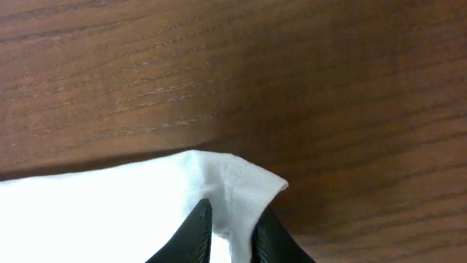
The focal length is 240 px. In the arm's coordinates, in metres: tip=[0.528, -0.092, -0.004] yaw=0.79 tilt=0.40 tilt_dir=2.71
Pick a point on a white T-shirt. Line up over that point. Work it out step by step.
White T-shirt: pixel (110, 212)
Spot straight below the gripper: (232, 213)
Offset right in the image ≈ -0.057 m
Offset up in the image ≈ -0.005 m
Image right, in the arm's axes = (cos(yaw), sin(yaw)) = (cos(0.79), sin(0.79)) = (0.704, 0.710)
Image up, in the arm's axes = (-sin(yaw), cos(yaw)) = (-0.710, 0.704)
Move = offset right * image right + offset up * image up = -0.057 * (0.704, 0.710) + (-0.005) * (-0.710, 0.704) = (-0.037, -0.044) m
Goal = tip + move = (0.528, -0.092) + (-0.037, -0.044) = (0.491, -0.136) m
Distance to move = sqrt((-0.037)^2 + (-0.044)^2) = 0.057 m
Lined up to begin with (within 0.02 m)? 0.057 >= 0.02, so no
